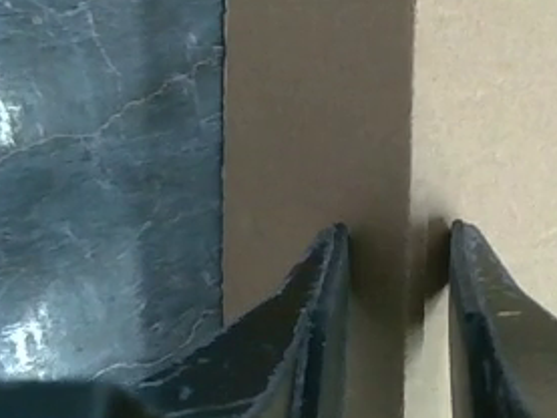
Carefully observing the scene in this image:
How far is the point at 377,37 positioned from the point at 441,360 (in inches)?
2.37

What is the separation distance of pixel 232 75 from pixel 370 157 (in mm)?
46

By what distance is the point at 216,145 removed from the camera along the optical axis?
0.183 meters

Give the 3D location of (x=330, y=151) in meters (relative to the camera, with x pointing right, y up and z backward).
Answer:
(0.010, 0.011, -0.148)

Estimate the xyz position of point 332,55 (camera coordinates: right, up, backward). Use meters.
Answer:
(0.010, 0.029, -0.145)

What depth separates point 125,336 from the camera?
17.8cm

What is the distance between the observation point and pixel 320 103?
0.149 meters

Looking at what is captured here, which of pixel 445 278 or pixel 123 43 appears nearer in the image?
pixel 445 278

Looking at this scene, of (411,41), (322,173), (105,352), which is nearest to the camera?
(411,41)

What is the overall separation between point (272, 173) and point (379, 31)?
0.136ft

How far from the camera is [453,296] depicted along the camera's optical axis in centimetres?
11.9

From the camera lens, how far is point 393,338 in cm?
14.0

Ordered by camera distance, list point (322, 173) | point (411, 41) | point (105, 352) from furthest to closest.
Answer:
1. point (105, 352)
2. point (322, 173)
3. point (411, 41)

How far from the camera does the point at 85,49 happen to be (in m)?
0.162

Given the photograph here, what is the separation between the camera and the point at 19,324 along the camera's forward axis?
165 mm

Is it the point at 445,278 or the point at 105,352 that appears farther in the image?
the point at 105,352

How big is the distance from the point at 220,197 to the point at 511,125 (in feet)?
0.228

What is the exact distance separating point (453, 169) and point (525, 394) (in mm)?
76

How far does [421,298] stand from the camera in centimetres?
14.0

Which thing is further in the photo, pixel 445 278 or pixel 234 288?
pixel 234 288

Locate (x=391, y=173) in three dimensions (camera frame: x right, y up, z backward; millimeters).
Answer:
(20, 6, -137)

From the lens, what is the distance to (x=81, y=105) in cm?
16.4

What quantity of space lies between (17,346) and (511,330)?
10.8 cm
